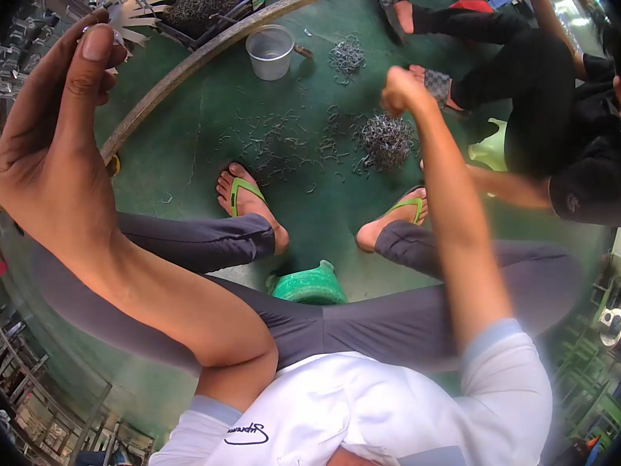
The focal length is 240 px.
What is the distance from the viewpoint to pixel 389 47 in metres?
0.536

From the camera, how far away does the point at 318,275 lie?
1.907 feet

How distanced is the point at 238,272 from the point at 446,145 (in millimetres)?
575

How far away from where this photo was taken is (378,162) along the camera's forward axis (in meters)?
0.623

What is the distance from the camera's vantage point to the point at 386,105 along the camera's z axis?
1.277 feet

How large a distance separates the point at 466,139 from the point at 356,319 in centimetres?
69.6

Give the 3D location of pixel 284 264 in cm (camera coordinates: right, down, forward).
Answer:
(-7.3, 9.1, 67.6)

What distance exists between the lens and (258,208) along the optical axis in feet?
1.737

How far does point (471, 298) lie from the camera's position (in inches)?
9.53

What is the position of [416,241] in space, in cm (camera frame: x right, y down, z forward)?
(23.3, 1.9, 48.9)

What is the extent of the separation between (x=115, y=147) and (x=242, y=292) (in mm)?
451

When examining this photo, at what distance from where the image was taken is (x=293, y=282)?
547mm

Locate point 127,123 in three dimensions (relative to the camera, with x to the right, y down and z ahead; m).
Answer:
(-0.400, -0.237, 0.366)

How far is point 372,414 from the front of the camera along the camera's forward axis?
6.74 inches

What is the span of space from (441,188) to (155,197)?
2.221ft

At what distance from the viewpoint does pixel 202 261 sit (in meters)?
0.372
